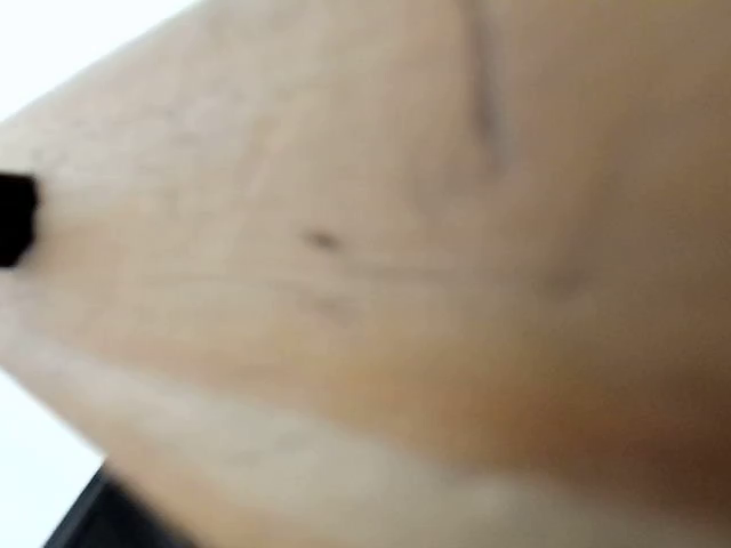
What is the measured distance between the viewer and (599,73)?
5.5 cm

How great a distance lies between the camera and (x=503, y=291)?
0.06 meters

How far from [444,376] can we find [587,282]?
0.03 metres

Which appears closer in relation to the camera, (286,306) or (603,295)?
(603,295)

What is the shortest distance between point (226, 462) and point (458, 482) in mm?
45

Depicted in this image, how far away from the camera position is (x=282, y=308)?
0.07m

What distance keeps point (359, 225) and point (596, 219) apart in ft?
0.13

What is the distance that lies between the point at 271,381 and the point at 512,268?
0.166 ft

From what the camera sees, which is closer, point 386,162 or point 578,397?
point 578,397

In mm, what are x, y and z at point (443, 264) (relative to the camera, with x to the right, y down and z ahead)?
(12, -5, 61)

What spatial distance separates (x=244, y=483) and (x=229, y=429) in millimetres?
11

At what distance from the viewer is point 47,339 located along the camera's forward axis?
0.356ft

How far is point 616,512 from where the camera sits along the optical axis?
0.149 feet

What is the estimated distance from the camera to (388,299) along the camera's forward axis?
6.4 centimetres

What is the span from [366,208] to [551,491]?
2.23 inches

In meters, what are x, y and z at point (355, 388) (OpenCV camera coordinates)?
(-0.003, 0.017, 0.063)

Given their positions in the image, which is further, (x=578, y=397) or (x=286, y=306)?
(x=286, y=306)

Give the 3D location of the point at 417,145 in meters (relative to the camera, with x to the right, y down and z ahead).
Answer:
(0.008, -0.029, 0.068)

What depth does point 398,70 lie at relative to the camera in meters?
0.07

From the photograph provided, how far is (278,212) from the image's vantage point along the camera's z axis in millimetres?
80

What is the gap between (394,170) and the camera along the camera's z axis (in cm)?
6.9
